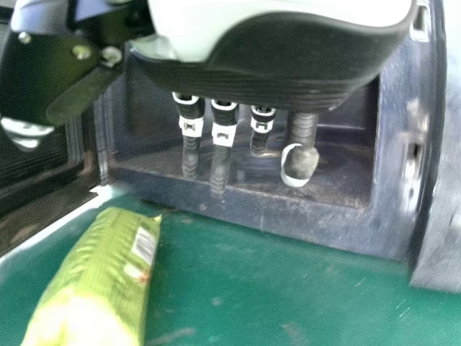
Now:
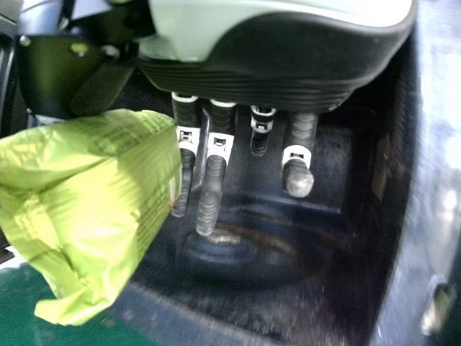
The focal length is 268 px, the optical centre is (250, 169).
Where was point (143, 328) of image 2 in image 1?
[215, 212]
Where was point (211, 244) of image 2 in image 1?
[257, 158]
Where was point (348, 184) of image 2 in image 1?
[367, 105]
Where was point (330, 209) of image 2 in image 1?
[353, 128]
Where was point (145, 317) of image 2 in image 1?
[216, 203]
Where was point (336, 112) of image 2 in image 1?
hidden
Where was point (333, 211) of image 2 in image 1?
[356, 130]
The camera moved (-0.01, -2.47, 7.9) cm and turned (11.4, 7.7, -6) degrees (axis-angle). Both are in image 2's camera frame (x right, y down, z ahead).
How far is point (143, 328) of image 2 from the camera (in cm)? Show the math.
In image 1: (215, 212)
Lens distortion: too large to triangulate
Depth ≈ 16.0 cm
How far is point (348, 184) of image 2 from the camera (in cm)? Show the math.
In image 1: (367, 105)
Lens distortion: too large to triangulate
Depth ≈ 39.0 cm
